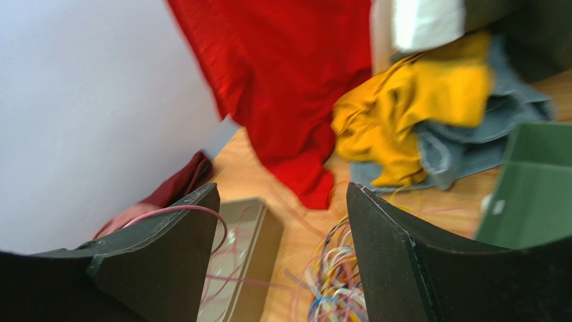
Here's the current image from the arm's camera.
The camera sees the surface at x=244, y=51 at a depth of 355 mm.
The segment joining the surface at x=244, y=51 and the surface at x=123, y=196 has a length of 445 mm.
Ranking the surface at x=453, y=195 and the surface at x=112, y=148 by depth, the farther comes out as the surface at x=112, y=148.
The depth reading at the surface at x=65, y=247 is 544 mm.
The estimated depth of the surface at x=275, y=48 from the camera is 422 mm.
